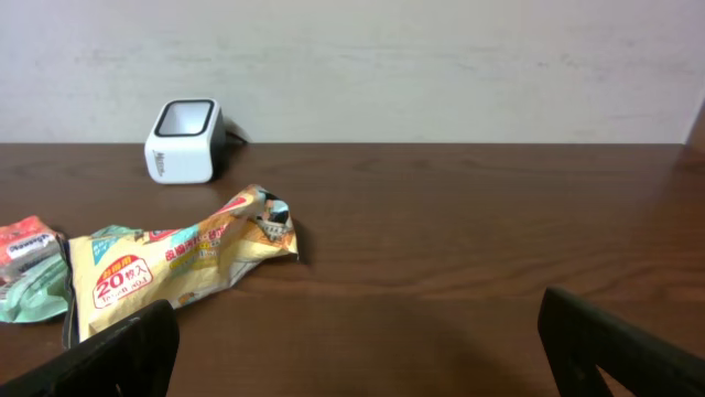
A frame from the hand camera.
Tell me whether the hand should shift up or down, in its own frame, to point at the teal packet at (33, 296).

down

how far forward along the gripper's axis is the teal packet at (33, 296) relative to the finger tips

15.0 centimeters

